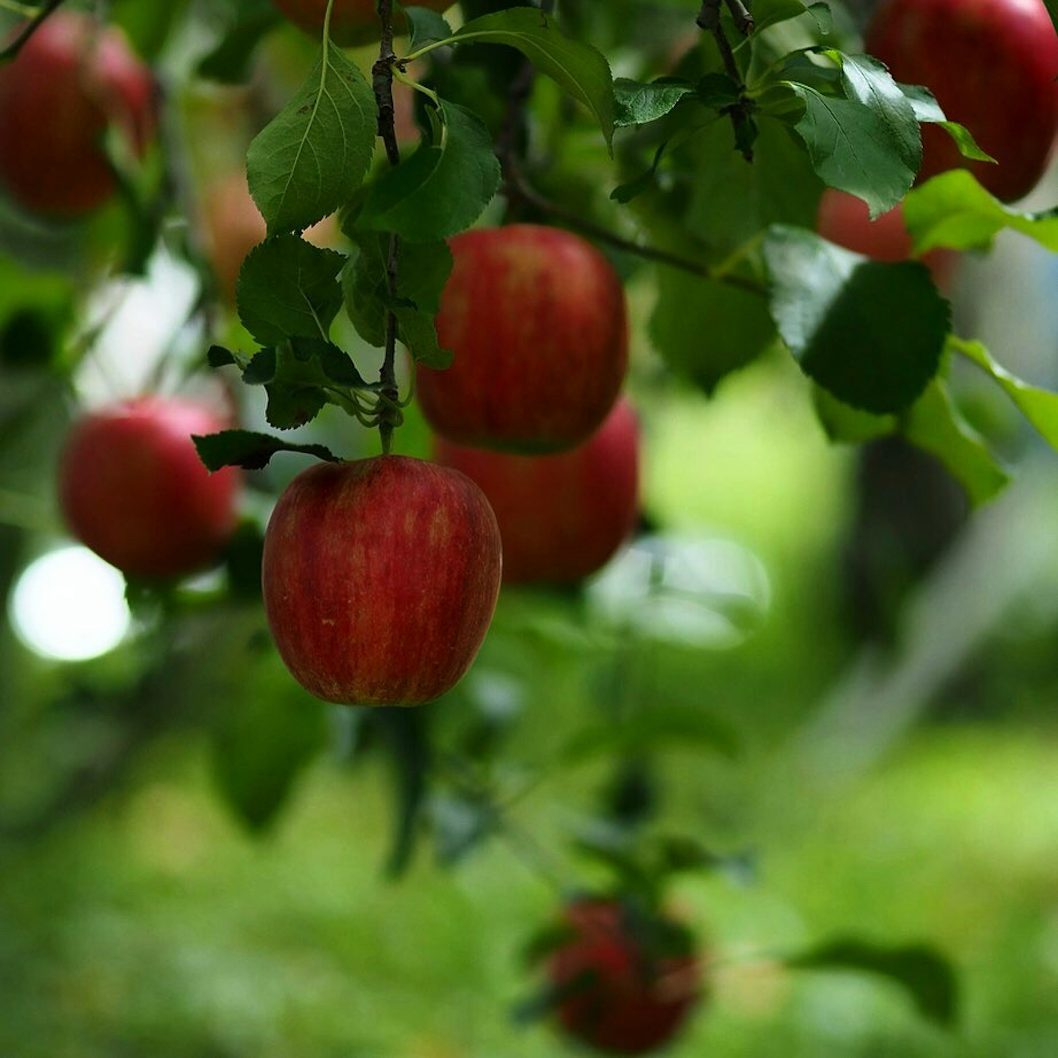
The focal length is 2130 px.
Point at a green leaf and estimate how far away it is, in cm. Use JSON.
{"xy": [855, 320], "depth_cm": 76.8}
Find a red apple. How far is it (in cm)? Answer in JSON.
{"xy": [380, 579], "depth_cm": 68.0}
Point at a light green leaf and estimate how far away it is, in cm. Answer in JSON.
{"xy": [314, 147], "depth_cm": 66.9}
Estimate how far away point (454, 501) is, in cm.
68.5
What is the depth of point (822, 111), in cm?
65.4
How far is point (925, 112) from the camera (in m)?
0.670
